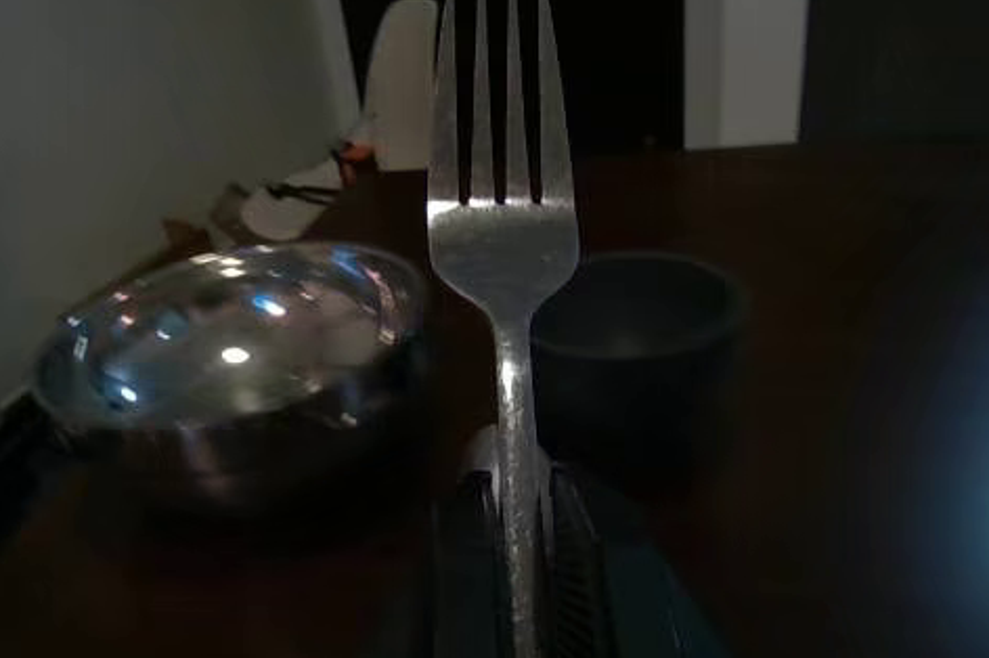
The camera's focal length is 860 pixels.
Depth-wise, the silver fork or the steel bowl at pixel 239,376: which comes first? The silver fork is closest.
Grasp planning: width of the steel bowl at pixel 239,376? Around 161 mm, I'd say.
